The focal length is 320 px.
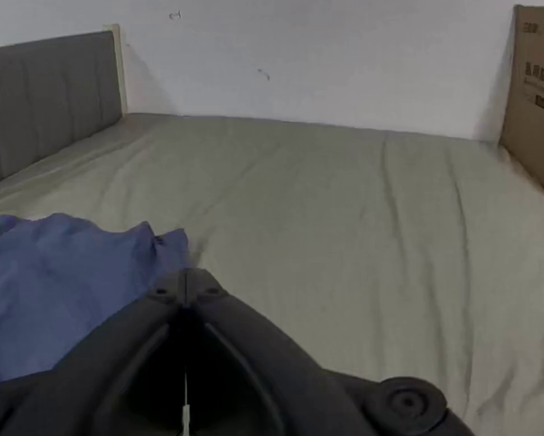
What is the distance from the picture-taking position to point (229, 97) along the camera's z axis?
110.5cm

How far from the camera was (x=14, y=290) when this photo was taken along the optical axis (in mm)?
365

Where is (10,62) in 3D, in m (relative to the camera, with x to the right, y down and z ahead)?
(-0.669, -0.381, 0.557)

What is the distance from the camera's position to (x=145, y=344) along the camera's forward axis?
73 millimetres

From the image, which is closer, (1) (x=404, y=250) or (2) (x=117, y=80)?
(1) (x=404, y=250)

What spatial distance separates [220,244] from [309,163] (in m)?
0.38

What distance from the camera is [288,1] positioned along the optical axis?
0.89m

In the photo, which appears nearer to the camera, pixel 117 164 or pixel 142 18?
pixel 117 164

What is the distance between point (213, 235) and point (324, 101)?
2.381 ft

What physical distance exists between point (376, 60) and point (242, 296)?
2.917 feet

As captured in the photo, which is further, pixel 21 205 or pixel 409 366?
pixel 21 205

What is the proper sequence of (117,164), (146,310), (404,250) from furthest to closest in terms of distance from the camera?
1. (117,164)
2. (404,250)
3. (146,310)

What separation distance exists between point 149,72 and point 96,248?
907 millimetres

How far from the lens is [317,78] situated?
1021mm

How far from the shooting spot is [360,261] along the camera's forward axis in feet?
1.70

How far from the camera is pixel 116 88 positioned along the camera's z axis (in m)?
1.05

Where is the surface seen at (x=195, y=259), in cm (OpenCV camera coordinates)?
(-11.7, 6.7, 49.3)

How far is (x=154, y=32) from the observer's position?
99.6 cm

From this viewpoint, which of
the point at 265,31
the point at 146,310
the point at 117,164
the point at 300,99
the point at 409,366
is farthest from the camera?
the point at 300,99

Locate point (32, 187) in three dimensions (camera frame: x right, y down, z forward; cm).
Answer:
(-56.6, -4.9, 61.6)

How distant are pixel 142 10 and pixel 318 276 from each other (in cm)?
111.4

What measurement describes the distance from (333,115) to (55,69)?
3.087 feet

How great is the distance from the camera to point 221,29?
968 mm
